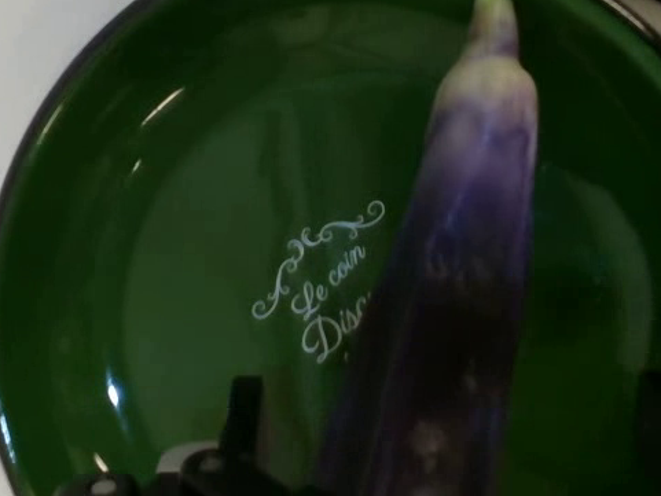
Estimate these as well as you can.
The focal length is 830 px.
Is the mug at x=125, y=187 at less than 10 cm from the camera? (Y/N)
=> Not found
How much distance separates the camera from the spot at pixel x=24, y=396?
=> 26.1 cm
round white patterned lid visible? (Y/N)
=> N
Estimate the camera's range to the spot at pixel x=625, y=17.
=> 21.2 cm
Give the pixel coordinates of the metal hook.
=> Metal hook not found
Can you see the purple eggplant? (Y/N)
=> Y
